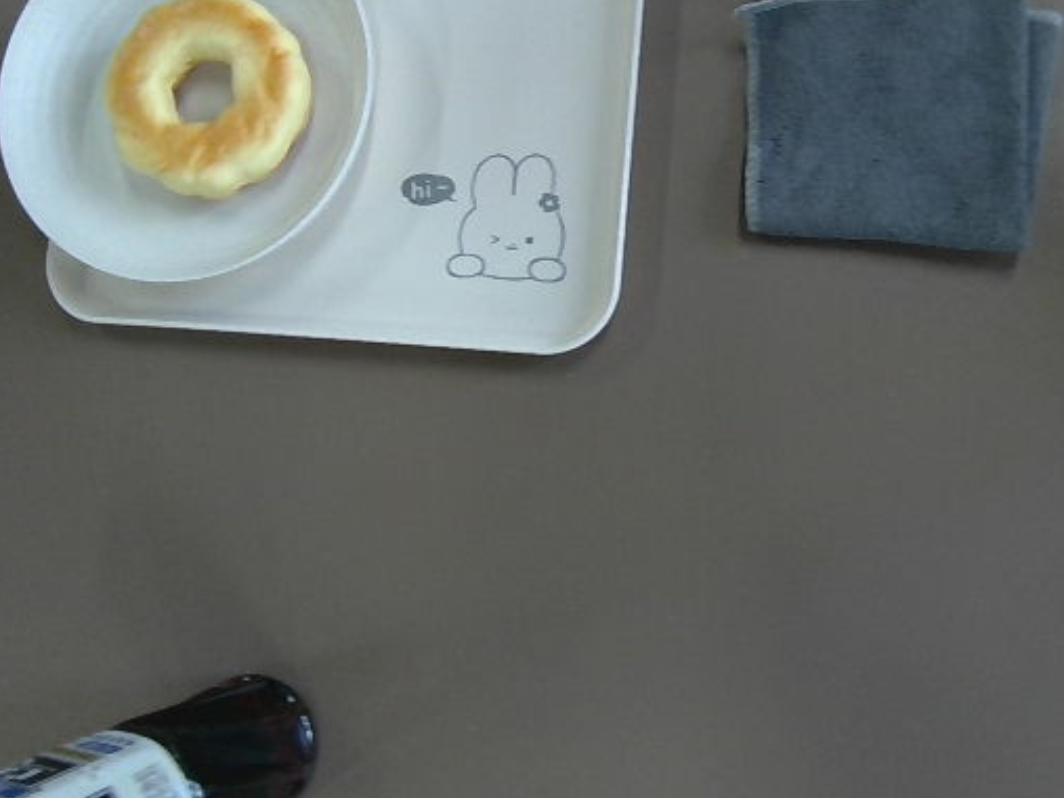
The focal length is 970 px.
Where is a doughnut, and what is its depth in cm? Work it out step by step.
Position in the image: (200, 160)
Edge pixels: (153, 174), (264, 8)
Size in the image = sqrt((264 - 153)^2 + (174 - 8)^2) = 200 px
Actual size ≈ 9.9 cm
Distance = focal length * actual size / size in the image = 970 * 9.9 / 200 = 48.0 cm
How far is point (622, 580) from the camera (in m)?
0.443
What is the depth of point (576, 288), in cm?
46.4
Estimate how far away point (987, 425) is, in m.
0.423
